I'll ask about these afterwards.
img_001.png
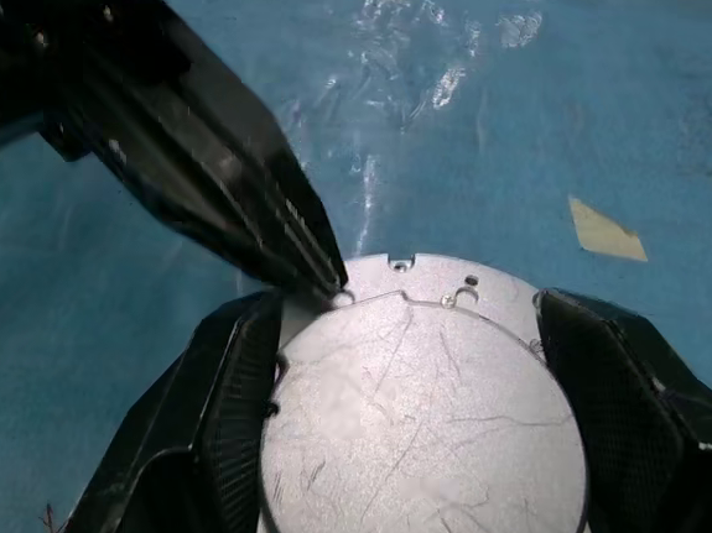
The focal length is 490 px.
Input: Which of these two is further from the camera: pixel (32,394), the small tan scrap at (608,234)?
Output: The small tan scrap at (608,234).
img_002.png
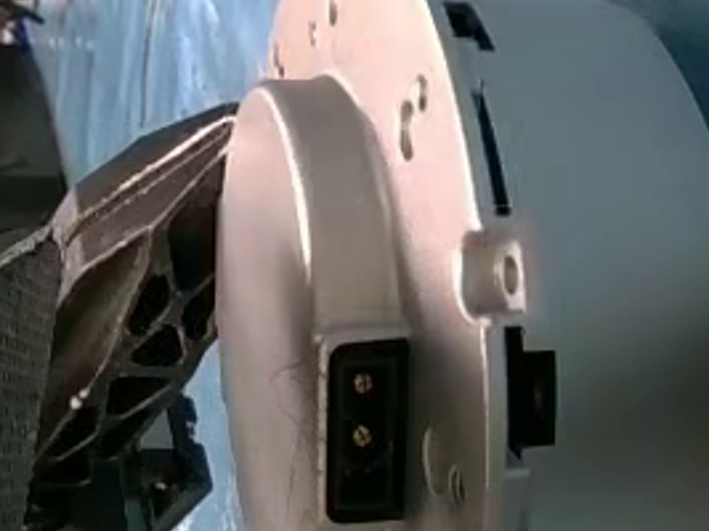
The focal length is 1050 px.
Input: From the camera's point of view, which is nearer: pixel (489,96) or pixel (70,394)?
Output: Pixel (489,96).
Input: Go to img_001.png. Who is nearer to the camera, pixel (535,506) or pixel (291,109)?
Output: Pixel (535,506).
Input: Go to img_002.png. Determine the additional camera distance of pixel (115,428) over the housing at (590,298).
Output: 74 mm.
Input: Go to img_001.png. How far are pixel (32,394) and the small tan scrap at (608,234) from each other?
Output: 168 mm.
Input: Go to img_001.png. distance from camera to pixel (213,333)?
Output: 80 mm.
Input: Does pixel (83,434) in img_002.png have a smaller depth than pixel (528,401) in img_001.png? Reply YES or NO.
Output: NO.
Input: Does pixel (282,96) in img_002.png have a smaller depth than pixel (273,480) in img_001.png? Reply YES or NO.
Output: NO.
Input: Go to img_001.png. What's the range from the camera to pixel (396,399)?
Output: 82 mm.
